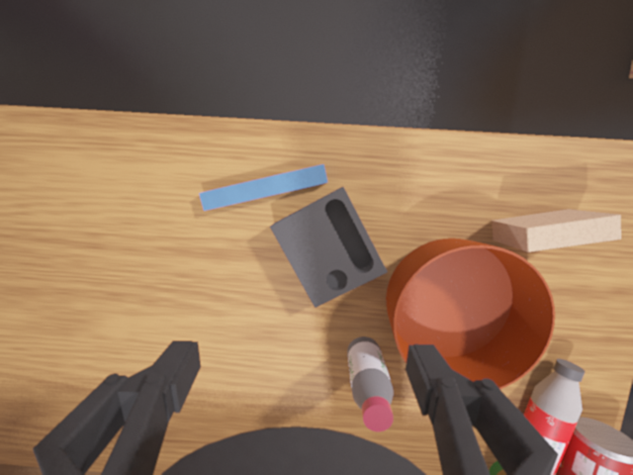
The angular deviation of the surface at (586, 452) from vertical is 25 deg.
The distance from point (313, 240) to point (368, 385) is 0.170 m.
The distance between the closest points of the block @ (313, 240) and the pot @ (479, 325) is 0.014 m.
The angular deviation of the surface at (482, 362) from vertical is 4 deg.
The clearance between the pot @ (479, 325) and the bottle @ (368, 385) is 0.025 m.
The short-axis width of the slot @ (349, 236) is 0.025 m.
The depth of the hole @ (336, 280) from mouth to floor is 0.012 m.
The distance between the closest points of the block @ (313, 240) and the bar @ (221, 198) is 0.013 m.
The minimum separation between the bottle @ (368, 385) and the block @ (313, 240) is 0.076 m.
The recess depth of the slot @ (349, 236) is 0.025 m.
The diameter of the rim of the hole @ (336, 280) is 0.027 m.
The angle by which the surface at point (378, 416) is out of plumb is 90 deg.
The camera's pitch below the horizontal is 80 deg.
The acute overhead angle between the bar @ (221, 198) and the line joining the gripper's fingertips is 14 deg.
